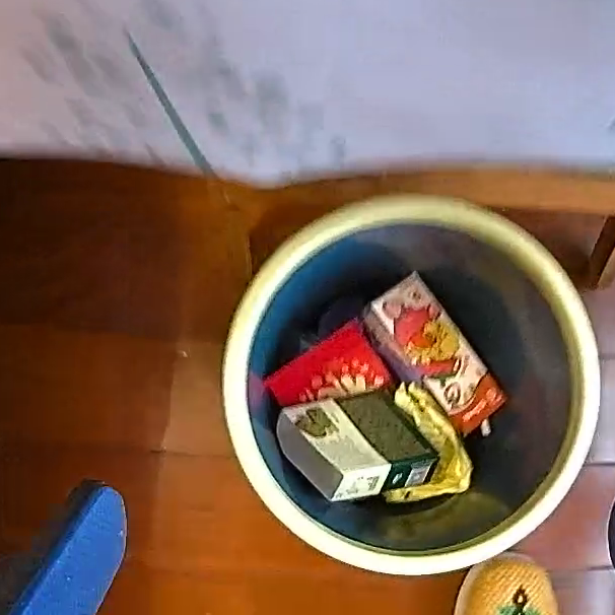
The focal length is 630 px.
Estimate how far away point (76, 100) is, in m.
0.118
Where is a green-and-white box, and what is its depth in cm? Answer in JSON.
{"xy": [356, 443], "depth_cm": 43.3}
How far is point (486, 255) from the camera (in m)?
0.442
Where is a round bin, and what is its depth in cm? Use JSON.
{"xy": [578, 337], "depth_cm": 39.3}
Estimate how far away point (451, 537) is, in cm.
40.8
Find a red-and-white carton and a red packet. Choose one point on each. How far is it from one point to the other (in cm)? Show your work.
Red-and-white carton: at (435, 353), depth ≈ 47.5 cm
Red packet: at (329, 361), depth ≈ 45.1 cm
Gap in the image plane ≈ 8.0 cm
Depth gap = 47.5 - 45.1 = 2.4 cm
Distance = √(gap in the image plane² + depth gap²) = √(8.0² + 2.4²) = 8.4 cm
